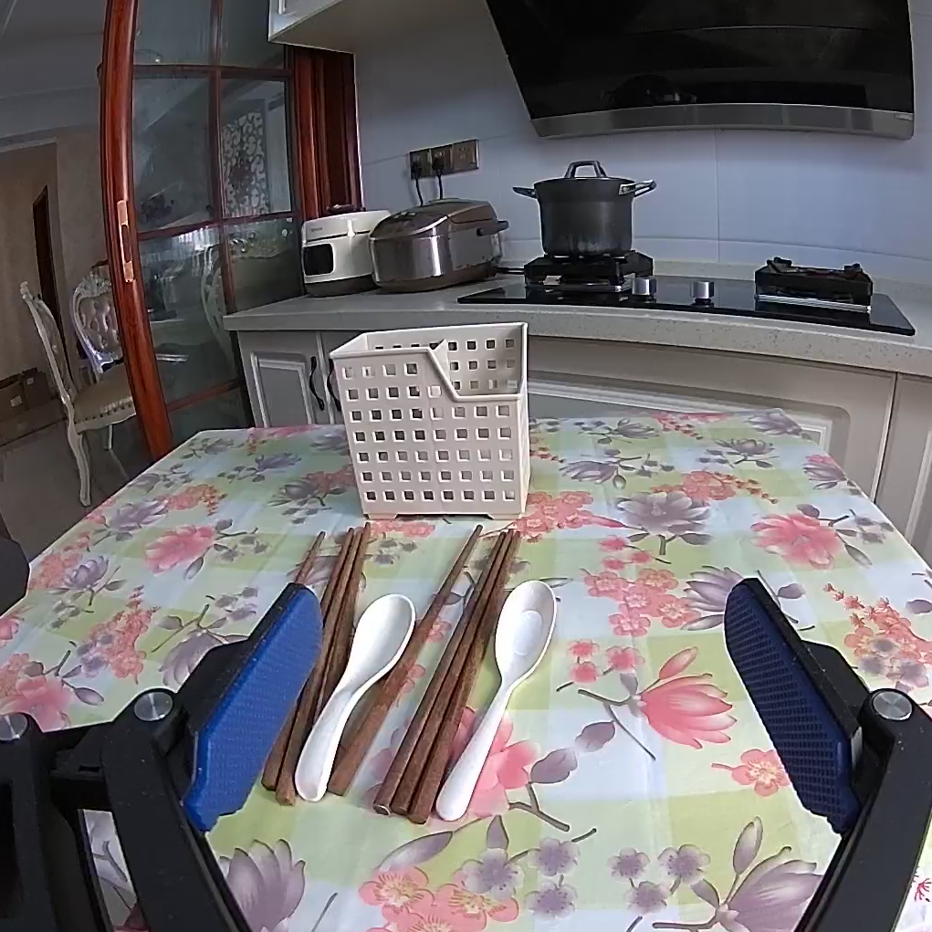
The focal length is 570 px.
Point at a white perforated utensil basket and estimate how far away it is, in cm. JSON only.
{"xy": [434, 424], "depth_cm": 43.2}
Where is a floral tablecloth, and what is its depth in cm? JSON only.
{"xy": [704, 534], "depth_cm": 42.3}
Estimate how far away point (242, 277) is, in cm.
155.4
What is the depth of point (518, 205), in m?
1.456
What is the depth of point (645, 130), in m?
1.208
